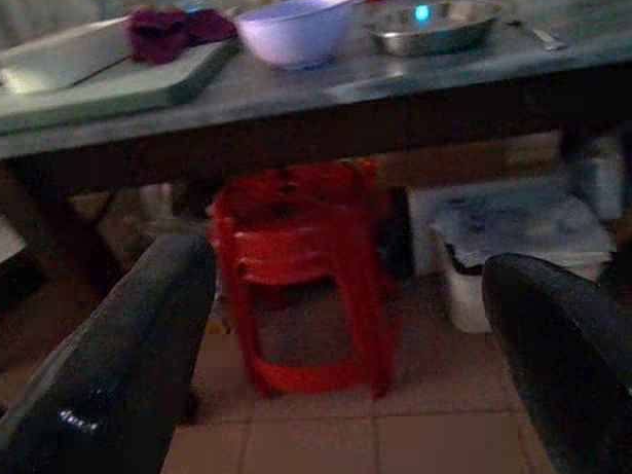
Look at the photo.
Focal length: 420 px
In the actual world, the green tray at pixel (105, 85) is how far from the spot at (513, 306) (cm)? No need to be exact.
about 57 cm

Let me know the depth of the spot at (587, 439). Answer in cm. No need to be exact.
about 7 cm

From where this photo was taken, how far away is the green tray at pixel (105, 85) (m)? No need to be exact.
about 0.52 m

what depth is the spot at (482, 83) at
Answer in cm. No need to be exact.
about 41 cm

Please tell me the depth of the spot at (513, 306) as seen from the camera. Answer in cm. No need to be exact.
about 9 cm

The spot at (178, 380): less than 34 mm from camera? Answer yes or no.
no

